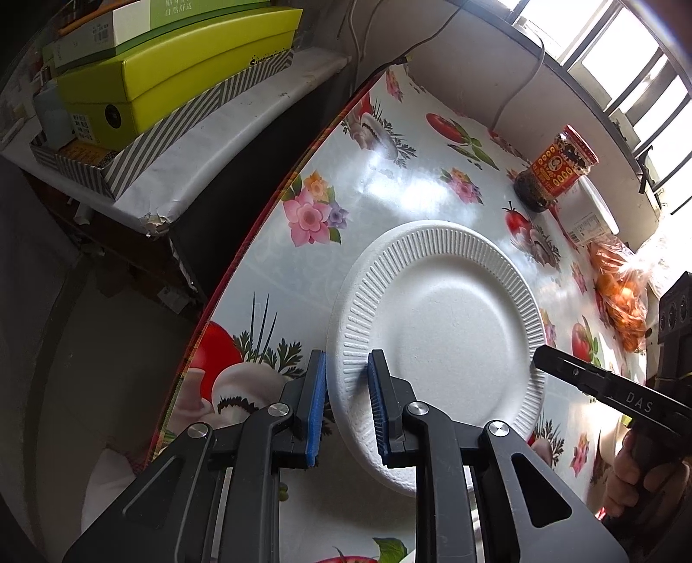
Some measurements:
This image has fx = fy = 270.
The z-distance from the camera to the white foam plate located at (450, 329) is 15.5 centimetres.
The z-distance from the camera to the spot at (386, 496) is 12.4 centimetres.
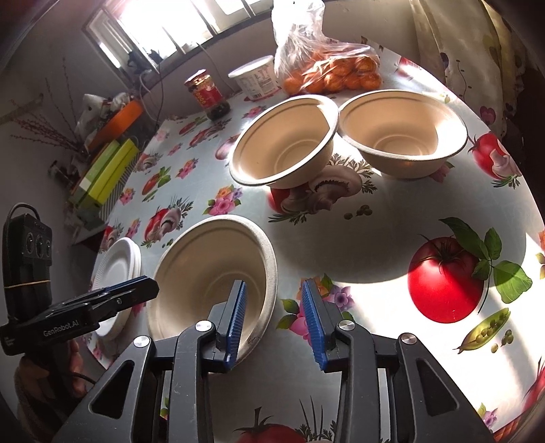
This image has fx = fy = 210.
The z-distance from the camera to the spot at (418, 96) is 15.0 centimetres.
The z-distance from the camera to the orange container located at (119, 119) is 54.1 centimetres.
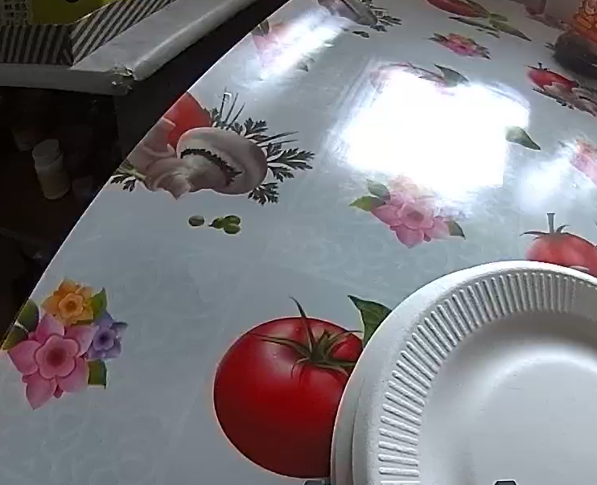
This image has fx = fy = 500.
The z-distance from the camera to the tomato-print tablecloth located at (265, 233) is 23.4 centimetres.
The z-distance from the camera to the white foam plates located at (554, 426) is 15.4 centimetres.
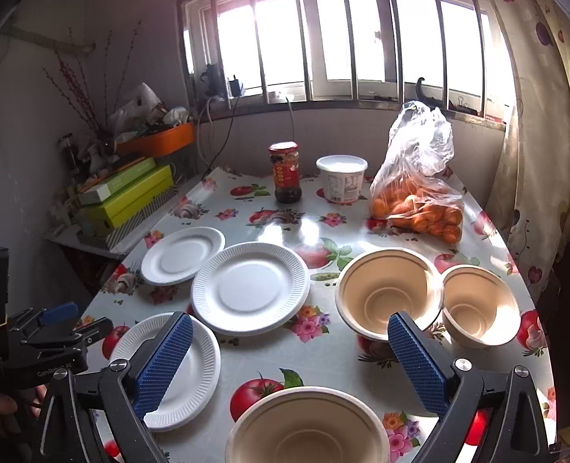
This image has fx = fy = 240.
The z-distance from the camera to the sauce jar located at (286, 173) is 52.8 centimetres.
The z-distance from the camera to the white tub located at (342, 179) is 50.0 centimetres.
